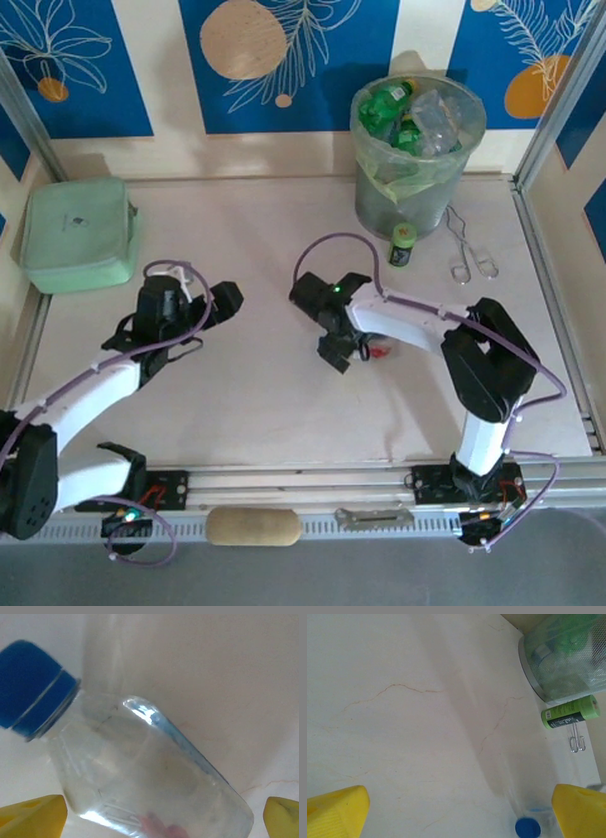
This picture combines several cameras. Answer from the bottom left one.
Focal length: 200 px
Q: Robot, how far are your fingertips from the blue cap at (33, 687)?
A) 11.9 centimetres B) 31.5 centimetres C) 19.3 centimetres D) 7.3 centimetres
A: D
